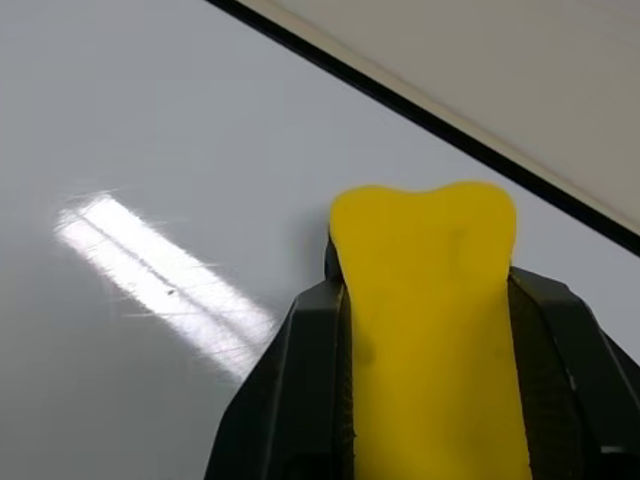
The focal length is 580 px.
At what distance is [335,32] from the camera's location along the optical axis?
0.454ft

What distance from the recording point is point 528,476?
0.259 ft

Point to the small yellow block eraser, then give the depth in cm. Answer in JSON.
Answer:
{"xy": [429, 376], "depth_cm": 8.7}

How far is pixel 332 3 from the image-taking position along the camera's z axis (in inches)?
5.57

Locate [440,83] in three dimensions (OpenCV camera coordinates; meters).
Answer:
(0.028, -0.037, 0.133)

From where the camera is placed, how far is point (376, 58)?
0.136 meters

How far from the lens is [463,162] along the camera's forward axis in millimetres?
125

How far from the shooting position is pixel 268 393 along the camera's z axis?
0.231ft

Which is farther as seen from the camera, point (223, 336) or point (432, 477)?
point (223, 336)

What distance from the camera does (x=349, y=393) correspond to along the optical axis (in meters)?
0.083

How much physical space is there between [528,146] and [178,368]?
3.49 inches

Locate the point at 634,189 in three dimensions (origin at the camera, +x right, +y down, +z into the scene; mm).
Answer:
(71, -11, 123)

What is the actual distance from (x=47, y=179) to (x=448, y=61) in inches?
3.72

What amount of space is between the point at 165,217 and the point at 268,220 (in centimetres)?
2.2

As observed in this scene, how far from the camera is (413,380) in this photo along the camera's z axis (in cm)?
8.7

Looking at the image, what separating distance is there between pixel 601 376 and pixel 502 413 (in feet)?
0.069

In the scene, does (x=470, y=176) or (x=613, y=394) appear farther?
(x=470, y=176)

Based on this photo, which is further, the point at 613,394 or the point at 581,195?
the point at 581,195
